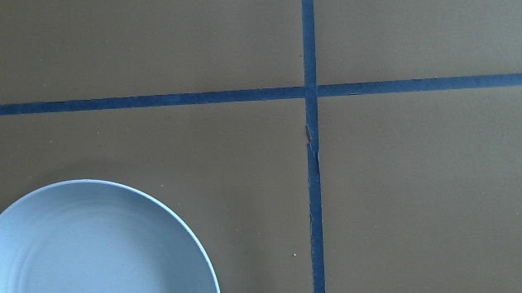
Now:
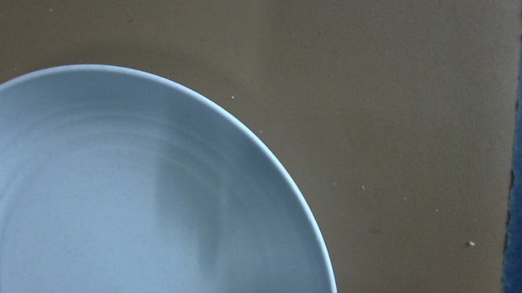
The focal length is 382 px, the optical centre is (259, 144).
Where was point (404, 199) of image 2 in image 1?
[258, 234]
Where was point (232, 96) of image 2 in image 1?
[162, 185]
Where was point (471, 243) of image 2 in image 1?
[295, 254]
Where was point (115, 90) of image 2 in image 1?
[94, 190]
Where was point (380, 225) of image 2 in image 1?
[247, 249]
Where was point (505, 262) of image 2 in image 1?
[312, 262]
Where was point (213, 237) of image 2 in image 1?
[156, 266]
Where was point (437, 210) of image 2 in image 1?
[275, 238]
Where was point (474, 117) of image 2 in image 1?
[288, 187]
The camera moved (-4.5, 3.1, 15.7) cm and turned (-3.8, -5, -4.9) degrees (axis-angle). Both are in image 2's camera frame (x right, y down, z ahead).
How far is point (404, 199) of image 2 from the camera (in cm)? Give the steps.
Match in image 1: (258, 234)
Lens distortion: small
Corrected for the turn = (258, 234) rotated by (3.8, 5, 4.9) degrees = (285, 209)
Disparity in x = 285 − 404 = -119 px
Pixels from centre = 285 − 259 = 26 px
Depth = (focal length × move right − pixels from centre × move ahead) ÷ disparity = (382 × (-4.5) − 26 × 15.7) ÷ (-119) = (-1719 − 408.2) ÷ (-119) = -2127.2 ÷ (-119) = 17.9 cm
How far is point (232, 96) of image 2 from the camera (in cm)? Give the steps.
Match in image 1: (162, 185)
Lens distortion: small
Corrected for the turn = (162, 185) rotated by (3.8, 5, 4.9) degrees = (195, 152)
Disparity in y = 152 − 96 = 56 px
Pixels from centre = 152 − 144 = 8 px
Depth = (focal length × move down − pixels from centre × move ahead) ÷ disparity = (382 × 3.1 − 8 × 15.7) ÷ 56 = (1184.2 − 125.6) ÷ 56 = 1058.6 ÷ 56 = 18.9 cm
